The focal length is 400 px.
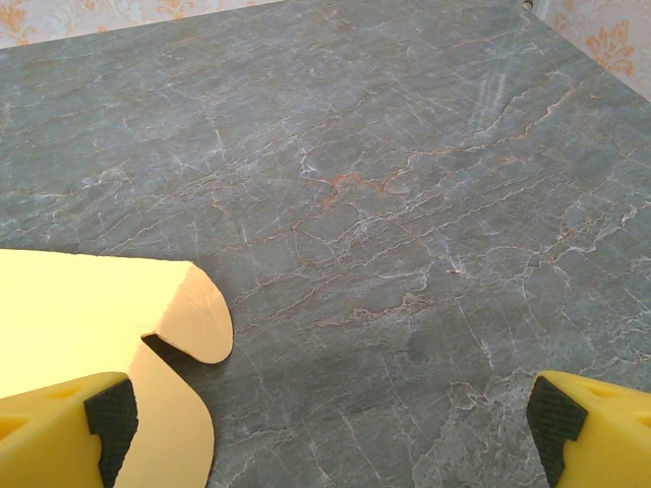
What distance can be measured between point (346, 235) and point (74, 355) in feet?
0.408

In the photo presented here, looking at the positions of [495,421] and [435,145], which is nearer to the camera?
[495,421]

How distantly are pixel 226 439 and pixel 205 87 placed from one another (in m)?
0.247

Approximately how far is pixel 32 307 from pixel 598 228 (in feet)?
0.837

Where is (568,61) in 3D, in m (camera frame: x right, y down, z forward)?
(0.174, -0.131, 0.287)

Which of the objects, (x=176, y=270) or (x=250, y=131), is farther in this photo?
(x=250, y=131)

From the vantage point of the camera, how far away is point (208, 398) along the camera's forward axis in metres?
0.156

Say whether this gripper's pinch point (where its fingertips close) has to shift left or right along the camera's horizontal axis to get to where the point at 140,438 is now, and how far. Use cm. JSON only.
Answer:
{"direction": "left", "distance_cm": 6.3}

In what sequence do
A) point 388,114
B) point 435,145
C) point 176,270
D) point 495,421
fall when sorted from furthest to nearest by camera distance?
1. point 388,114
2. point 435,145
3. point 176,270
4. point 495,421

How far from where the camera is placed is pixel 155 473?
0.422ft

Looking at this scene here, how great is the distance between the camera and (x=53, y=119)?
0.284 metres

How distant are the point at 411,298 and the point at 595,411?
107mm

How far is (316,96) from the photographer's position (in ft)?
0.919

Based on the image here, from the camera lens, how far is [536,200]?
207mm

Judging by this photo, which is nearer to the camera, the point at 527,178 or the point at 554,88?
the point at 527,178

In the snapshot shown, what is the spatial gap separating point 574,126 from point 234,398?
24.6 cm

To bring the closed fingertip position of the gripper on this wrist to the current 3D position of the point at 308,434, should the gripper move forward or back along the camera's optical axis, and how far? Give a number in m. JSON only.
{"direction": "forward", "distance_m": 0.052}

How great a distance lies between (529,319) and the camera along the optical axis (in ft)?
0.548

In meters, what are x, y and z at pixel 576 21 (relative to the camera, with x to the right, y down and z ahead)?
(0.224, -0.199, 0.357)

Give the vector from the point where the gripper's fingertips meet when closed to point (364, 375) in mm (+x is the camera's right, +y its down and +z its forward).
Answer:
(14, 18, 64)

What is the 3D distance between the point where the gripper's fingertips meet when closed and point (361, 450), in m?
0.063

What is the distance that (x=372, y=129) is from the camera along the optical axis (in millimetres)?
252

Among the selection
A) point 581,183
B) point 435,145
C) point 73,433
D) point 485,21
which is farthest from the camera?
point 485,21

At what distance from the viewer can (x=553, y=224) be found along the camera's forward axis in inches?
7.77

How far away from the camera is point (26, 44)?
1.188 ft

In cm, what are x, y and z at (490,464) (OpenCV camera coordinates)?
(5.6, 7.7, 13.6)

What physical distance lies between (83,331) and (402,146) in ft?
0.618
